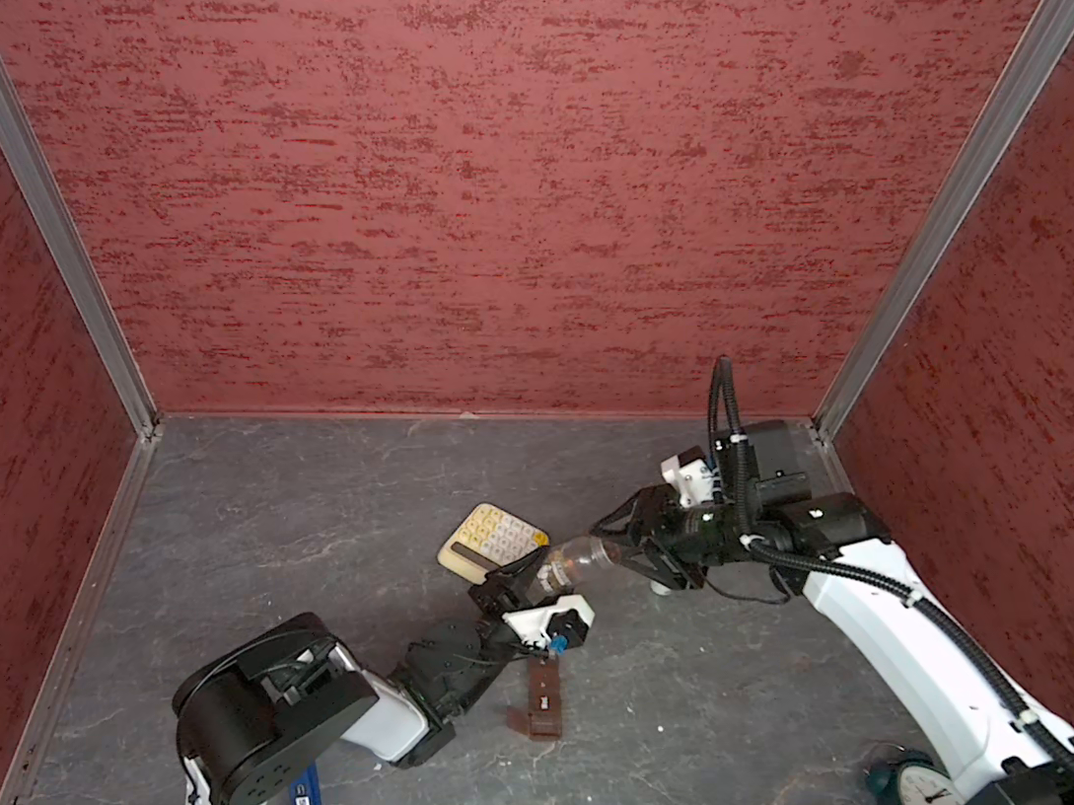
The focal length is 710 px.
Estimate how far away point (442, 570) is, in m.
1.041
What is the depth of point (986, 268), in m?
0.908
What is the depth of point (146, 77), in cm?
84.4
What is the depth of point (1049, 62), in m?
0.801
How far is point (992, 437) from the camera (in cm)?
89.4
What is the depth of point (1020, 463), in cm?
85.1
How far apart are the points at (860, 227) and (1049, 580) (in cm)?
51.0
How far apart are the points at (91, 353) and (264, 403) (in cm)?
28.0
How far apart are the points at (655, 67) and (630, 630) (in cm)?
70.1
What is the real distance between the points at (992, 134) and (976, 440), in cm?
37.2
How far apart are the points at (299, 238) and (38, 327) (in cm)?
37.2
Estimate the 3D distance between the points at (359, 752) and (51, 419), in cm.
62.9
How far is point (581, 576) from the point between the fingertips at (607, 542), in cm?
4.8
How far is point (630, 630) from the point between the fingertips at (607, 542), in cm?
24.2
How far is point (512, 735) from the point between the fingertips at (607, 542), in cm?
28.0
